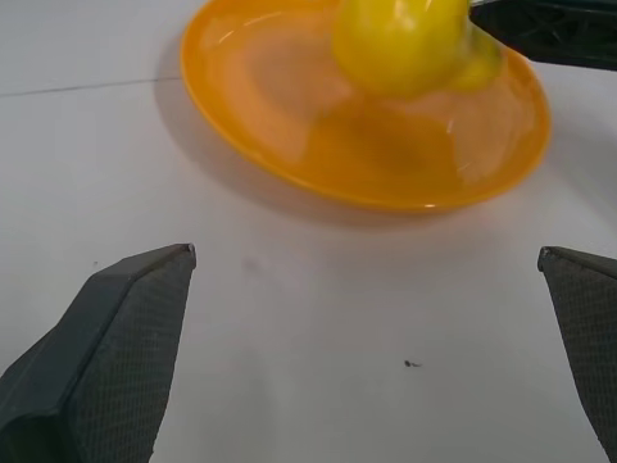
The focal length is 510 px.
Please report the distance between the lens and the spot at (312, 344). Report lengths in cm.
18.5 cm.

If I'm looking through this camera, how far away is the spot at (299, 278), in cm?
20.2 cm.

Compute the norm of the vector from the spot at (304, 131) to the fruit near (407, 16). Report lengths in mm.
77 mm.

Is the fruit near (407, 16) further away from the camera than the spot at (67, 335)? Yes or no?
Yes.

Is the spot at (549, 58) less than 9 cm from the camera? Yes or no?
No.

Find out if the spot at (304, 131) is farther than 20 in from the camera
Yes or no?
No.

